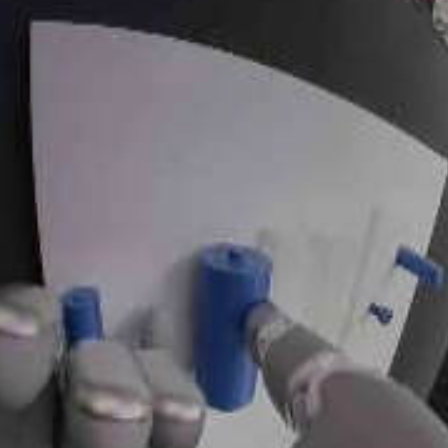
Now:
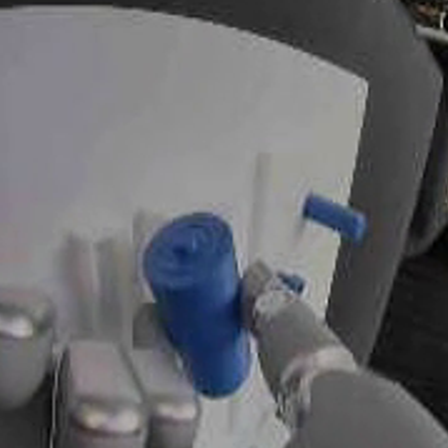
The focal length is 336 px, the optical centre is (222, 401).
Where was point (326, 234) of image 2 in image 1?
[407, 277]
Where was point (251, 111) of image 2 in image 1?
[369, 170]
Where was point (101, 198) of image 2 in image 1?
[278, 206]
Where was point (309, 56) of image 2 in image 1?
[407, 134]
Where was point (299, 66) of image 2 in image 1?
[401, 141]
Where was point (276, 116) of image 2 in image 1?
[383, 177]
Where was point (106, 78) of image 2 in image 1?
[294, 126]
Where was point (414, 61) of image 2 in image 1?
out of view
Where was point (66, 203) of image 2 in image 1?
[259, 201]
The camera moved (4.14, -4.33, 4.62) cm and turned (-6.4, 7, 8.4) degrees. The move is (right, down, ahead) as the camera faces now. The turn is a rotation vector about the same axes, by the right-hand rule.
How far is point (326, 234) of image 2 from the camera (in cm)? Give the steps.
Match in image 1: (407, 277)
Lens distortion: too large to triangulate
Estimated depth ≈ 27.0 cm
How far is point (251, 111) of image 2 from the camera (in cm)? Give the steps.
Match in image 1: (369, 170)
Lens distortion: too large to triangulate
Estimated depth ≈ 14.8 cm
